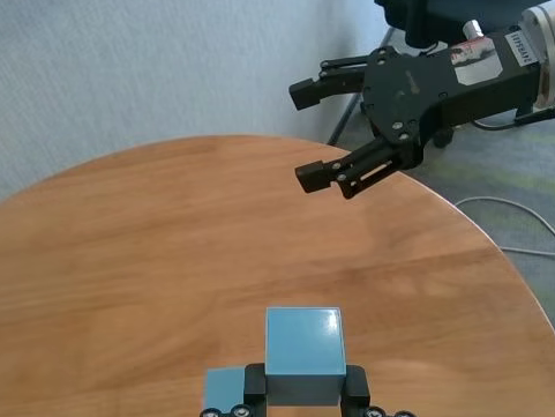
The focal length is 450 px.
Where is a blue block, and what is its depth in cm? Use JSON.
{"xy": [306, 352], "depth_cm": 17.0}
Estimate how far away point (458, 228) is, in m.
0.390
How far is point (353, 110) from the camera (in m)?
1.874
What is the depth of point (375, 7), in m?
1.886
